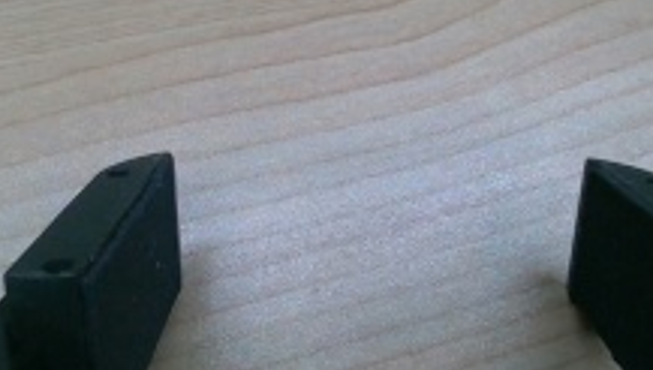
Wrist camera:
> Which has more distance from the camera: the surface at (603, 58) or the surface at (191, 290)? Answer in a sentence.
The surface at (603, 58) is more distant.
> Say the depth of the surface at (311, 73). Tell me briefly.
13.0cm, roughly.
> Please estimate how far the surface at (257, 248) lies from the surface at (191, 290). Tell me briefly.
1.3cm
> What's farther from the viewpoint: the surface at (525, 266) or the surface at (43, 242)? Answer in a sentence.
The surface at (525, 266) is more distant.
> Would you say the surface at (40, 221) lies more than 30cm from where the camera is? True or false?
False
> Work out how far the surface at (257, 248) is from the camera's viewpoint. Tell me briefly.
11.3cm or so.
